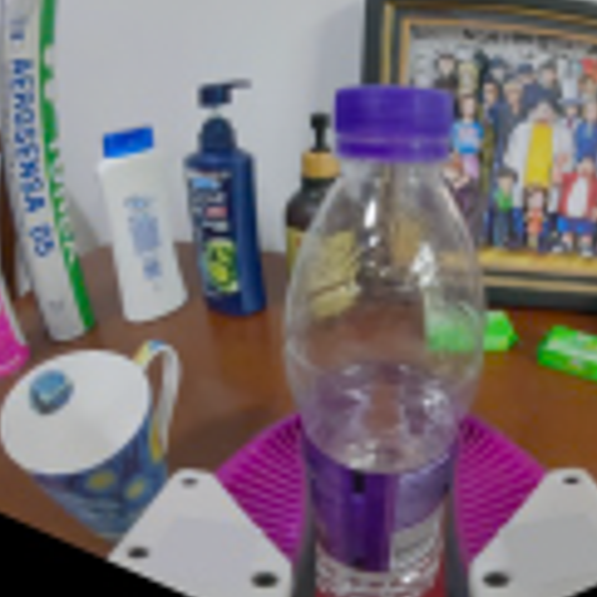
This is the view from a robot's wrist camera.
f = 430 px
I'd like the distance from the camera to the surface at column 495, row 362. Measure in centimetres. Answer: Close to 36.2 centimeters.
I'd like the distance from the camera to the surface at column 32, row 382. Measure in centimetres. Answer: Close to 21.2 centimeters.
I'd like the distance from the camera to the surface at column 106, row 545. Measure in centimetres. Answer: Close to 22.4 centimeters.
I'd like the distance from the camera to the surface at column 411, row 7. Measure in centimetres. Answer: Close to 36.1 centimeters.
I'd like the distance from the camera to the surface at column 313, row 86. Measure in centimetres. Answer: Close to 48.8 centimeters.
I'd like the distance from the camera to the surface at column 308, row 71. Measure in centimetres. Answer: Close to 48.1 centimeters.
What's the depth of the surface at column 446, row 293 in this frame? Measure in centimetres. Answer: Its depth is about 9.2 centimeters.
